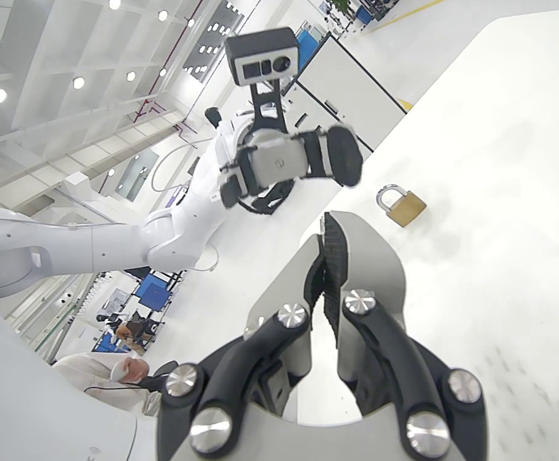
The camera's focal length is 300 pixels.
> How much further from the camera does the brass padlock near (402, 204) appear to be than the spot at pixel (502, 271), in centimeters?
Around 14.3cm, I think.
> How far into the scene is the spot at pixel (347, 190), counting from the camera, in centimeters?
Estimated at 63.7cm.
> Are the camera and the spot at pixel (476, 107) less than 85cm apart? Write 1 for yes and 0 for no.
1
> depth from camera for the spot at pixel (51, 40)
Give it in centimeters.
Around 349.6cm.
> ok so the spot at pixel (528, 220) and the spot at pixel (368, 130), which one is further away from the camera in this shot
The spot at pixel (368, 130), I'd say.
